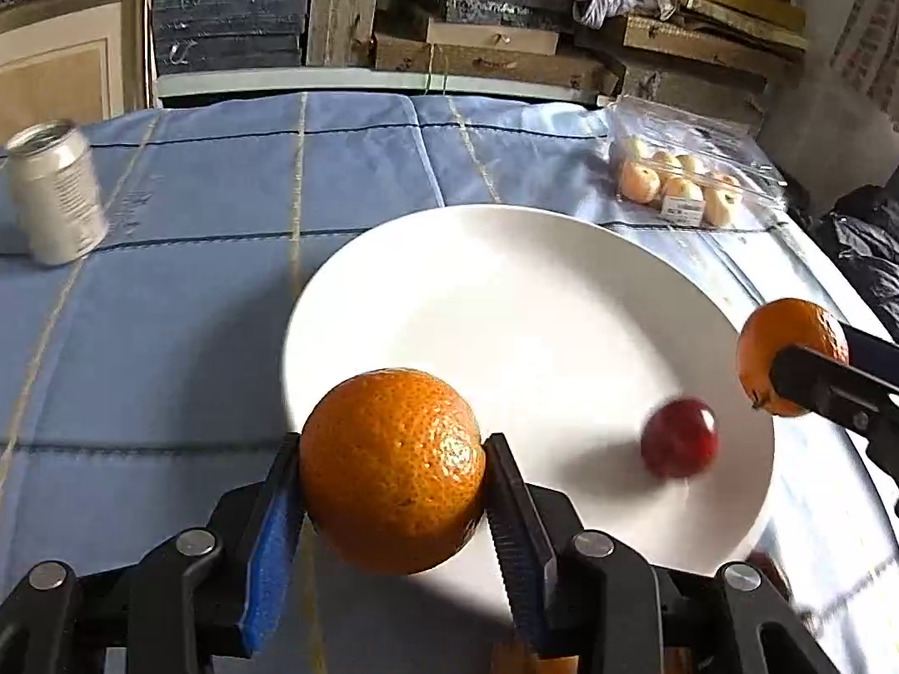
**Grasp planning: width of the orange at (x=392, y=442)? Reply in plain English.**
The orange at (x=392, y=442) measures 0.039 meters across.

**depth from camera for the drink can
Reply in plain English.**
Relative to the camera, the drink can sits at a depth of 0.264 meters.

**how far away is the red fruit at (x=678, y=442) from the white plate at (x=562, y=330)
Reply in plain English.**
The segment joining the white plate at (x=562, y=330) and the red fruit at (x=678, y=442) has a length of 0.106 meters.

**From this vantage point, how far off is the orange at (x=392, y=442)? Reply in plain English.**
The distance between the lens and the orange at (x=392, y=442) is 0.099 meters.

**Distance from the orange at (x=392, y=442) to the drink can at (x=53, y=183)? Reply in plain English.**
The vector from the drink can at (x=53, y=183) to the orange at (x=392, y=442) has a length of 0.293 meters.

